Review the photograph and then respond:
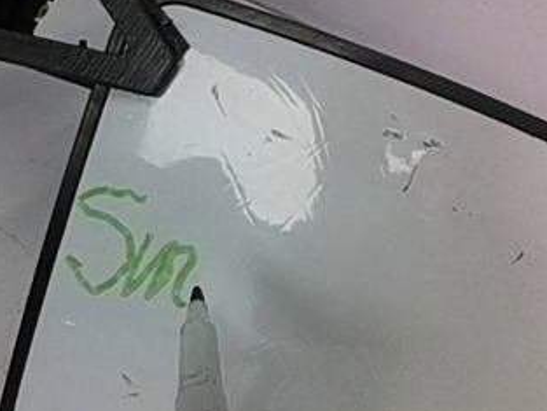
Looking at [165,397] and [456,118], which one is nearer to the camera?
[456,118]

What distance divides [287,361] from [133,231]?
0.197ft

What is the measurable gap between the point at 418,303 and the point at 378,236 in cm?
2.3

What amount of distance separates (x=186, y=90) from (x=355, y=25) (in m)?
0.54

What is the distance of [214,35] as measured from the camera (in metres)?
0.17

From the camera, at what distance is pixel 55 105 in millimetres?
435

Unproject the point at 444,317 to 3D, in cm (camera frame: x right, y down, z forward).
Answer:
(5.0, 3.2, 17.0)

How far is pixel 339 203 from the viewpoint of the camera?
0.549 feet

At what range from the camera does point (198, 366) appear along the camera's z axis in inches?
4.53

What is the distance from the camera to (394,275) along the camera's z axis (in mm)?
169

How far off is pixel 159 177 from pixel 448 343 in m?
0.10

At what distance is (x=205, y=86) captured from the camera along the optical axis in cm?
16.8

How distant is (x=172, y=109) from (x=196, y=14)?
0.03m

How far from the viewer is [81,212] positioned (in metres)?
0.18

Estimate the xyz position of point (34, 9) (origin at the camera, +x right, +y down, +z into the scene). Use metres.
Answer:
(-0.079, -0.066, 0.183)

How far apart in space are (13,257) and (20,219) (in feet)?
0.10

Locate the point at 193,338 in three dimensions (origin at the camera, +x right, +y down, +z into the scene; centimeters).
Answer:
(-1.7, 2.8, 12.4)

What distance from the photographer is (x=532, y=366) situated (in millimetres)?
170

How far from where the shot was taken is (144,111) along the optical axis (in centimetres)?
17.1
